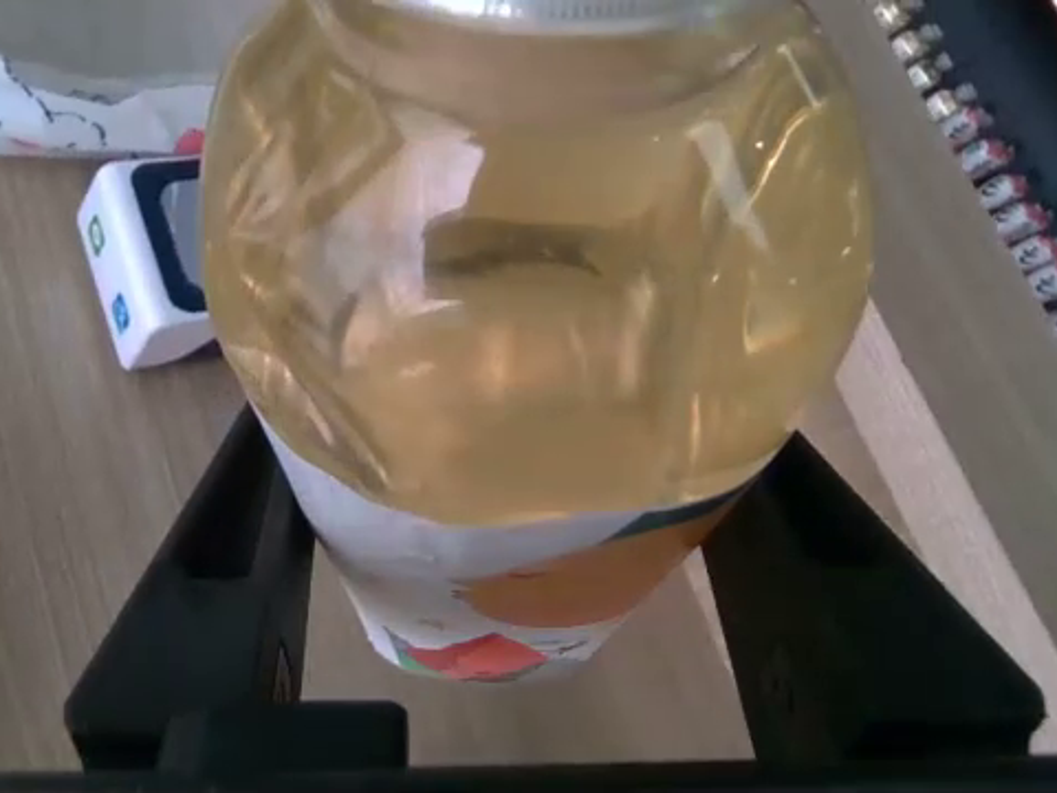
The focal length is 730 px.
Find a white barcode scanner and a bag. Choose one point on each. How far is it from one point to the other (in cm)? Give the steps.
White barcode scanner: pixel (137, 219), depth ≈ 34.6 cm
Bag: pixel (78, 78), depth ≈ 41.6 cm
Offset across the image ≈ 11.8 cm
Depth offset = 41.6 - 34.6 = 7.0 cm
Straight-line distance = √(offset across the image² + depth offset²) = √(11.8² + 7.0²) = 13.7 cm
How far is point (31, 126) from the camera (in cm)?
33.0
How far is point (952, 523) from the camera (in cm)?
24.8
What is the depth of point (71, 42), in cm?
42.3
